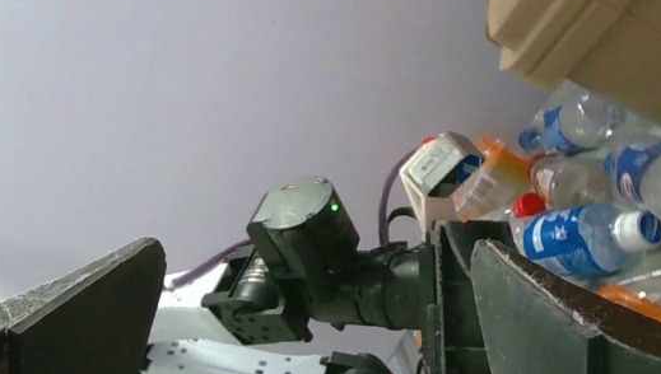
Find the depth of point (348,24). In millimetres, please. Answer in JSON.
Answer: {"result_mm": 828}
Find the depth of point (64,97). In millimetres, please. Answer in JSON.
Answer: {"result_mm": 841}
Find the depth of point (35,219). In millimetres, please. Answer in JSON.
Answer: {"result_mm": 855}
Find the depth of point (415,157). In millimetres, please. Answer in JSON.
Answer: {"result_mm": 379}
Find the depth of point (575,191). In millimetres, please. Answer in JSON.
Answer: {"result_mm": 526}
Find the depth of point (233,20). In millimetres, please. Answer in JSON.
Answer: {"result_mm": 828}
